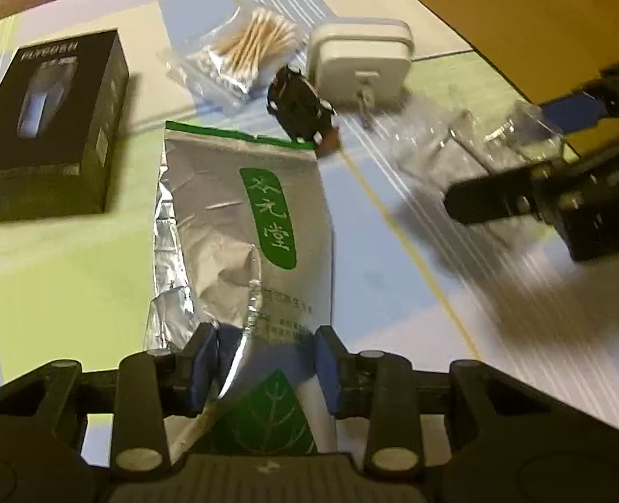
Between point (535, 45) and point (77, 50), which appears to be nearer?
point (77, 50)

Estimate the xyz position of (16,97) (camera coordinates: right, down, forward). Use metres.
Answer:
(-0.175, -0.092, 0.207)

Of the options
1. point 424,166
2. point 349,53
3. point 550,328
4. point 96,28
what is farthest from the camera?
point 96,28

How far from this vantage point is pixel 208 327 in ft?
0.403

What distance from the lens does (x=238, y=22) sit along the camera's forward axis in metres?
0.282

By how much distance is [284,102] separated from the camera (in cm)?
25.5

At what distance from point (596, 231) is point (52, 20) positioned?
1.474 ft

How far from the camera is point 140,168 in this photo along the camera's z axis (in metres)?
0.241

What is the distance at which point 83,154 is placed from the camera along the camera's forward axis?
19.2 cm

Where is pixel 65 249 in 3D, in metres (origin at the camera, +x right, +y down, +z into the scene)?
(-0.130, 0.000, 0.209)

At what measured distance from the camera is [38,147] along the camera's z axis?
7.46 inches

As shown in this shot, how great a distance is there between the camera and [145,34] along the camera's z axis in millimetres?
313

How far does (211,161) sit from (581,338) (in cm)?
20.8

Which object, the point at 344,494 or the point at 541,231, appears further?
the point at 541,231

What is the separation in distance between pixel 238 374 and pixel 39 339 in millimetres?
128

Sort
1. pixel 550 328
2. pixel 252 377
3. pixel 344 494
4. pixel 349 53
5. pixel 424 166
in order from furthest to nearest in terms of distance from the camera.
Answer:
pixel 349 53 > pixel 550 328 > pixel 424 166 > pixel 252 377 > pixel 344 494

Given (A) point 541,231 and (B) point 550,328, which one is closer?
(B) point 550,328

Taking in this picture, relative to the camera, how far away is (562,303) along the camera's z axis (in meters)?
0.213

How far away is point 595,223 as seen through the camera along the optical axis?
10.0 cm

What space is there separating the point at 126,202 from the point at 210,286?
12.6 cm

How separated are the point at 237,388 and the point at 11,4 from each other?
45.7cm

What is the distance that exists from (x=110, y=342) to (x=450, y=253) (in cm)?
17.6

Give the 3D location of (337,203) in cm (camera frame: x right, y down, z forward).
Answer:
(1.5, -2.6, 23.7)
